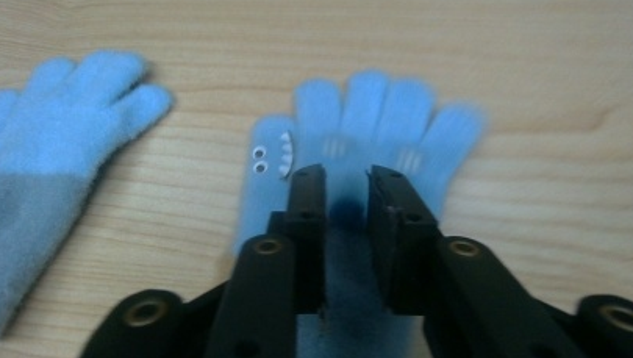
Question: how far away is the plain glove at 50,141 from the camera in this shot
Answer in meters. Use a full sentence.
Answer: The distance from the camera to the plain glove at 50,141 is 0.133 meters.

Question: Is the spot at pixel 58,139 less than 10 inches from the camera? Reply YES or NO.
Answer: YES

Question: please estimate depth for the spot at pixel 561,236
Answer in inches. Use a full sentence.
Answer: From the viewpoint of this photo, the spot at pixel 561,236 is 4.9 inches away.

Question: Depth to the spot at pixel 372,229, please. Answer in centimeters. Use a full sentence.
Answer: Relative to the camera, the spot at pixel 372,229 sits at a depth of 9.2 centimeters.

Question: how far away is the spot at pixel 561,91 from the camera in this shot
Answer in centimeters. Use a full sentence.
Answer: Measured from the camera, the spot at pixel 561,91 is 15.3 centimeters away.

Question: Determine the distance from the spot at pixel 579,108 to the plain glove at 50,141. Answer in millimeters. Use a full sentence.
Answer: The actual distance between the spot at pixel 579,108 and the plain glove at 50,141 is close to 222 millimeters.

